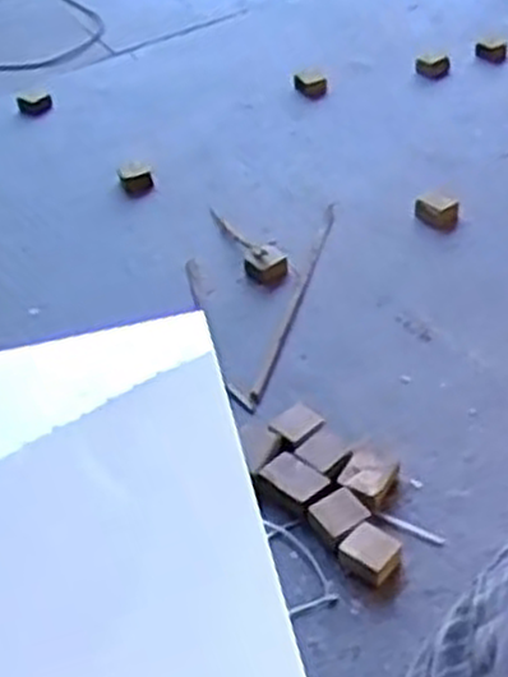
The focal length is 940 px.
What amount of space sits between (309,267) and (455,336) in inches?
11.42

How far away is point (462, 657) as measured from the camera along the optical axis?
0.375 metres

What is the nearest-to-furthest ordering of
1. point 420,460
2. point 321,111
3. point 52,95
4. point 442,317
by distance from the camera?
point 420,460
point 442,317
point 321,111
point 52,95

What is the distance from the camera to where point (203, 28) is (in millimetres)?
2271

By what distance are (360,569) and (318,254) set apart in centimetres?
63.3

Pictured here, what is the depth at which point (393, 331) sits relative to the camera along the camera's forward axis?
1551 millimetres

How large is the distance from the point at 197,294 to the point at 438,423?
1.573 feet

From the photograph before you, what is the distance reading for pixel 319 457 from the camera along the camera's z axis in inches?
52.99

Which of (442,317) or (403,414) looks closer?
(403,414)

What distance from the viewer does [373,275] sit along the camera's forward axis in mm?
1627

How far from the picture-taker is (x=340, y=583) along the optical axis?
48.21 inches

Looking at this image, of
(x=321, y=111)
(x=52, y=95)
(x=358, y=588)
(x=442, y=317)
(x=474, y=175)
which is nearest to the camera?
(x=358, y=588)

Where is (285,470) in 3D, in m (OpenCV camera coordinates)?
(0.045, 0.186, 1.327)

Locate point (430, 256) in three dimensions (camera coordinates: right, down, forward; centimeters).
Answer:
(31.5, -14.7, 165.7)

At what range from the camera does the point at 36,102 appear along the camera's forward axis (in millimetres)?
2216

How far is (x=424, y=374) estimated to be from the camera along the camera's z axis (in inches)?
58.03

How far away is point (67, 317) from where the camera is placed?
5.587 ft

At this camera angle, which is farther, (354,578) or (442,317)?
(442,317)

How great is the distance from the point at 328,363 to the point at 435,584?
1.344 feet

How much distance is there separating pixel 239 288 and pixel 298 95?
1.962ft

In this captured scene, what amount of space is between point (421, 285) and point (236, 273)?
0.325 meters

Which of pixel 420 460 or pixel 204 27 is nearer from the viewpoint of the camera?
pixel 420 460

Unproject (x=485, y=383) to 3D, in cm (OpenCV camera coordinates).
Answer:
(35.8, 7.0, 144.0)
